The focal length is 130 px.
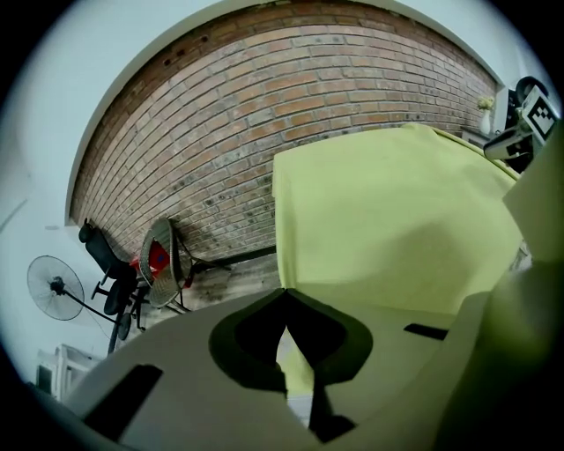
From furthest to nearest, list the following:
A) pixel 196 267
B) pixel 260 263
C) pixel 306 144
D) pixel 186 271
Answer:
pixel 196 267, pixel 260 263, pixel 186 271, pixel 306 144

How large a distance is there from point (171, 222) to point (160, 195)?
0.217 m

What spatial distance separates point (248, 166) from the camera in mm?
631

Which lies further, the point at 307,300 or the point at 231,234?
the point at 231,234

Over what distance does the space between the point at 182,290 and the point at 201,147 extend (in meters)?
1.322

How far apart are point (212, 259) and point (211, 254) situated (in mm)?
77

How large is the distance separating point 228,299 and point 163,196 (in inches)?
33.75

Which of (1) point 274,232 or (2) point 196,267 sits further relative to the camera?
(2) point 196,267

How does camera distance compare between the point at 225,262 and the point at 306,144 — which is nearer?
the point at 306,144

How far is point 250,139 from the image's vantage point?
54.5 cm

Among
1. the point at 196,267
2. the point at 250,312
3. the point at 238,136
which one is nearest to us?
the point at 250,312

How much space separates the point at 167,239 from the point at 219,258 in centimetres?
45.6

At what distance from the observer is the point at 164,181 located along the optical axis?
23.65 inches

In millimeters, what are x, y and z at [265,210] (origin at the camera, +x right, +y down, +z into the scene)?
(-106, -89, 817)

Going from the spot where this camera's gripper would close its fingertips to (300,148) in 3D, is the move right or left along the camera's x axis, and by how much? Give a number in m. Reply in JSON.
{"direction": "right", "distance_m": 0.060}

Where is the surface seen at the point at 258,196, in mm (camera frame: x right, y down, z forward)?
(-139, -159, 751)

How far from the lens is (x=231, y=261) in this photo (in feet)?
3.632

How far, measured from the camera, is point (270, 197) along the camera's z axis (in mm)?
764

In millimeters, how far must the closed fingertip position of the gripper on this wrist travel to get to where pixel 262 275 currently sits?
935

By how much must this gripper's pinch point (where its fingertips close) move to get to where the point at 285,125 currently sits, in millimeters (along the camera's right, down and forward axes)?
(7, -501, 410)

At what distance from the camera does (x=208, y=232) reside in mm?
890

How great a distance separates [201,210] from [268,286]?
2.236 feet

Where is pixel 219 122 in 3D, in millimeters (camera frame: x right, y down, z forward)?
(-280, -453, 475)

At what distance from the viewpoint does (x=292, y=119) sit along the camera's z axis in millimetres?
504

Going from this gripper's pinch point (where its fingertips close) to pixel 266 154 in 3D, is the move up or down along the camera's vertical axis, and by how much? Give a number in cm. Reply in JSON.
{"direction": "up", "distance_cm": 39.3}

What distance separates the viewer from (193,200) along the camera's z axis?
0.710 meters

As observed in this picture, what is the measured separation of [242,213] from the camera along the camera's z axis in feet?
2.675
